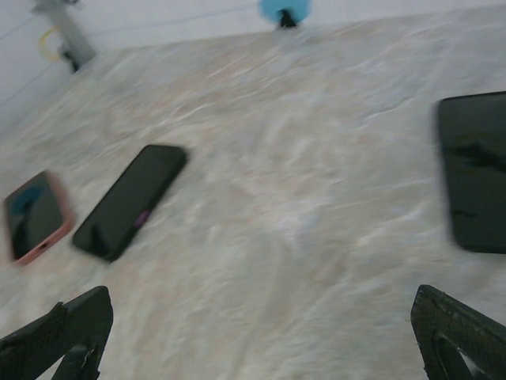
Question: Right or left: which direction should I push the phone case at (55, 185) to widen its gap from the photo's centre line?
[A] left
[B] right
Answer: A

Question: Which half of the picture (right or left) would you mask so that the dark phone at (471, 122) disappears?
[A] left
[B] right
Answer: B

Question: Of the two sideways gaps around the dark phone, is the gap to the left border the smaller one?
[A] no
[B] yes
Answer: A

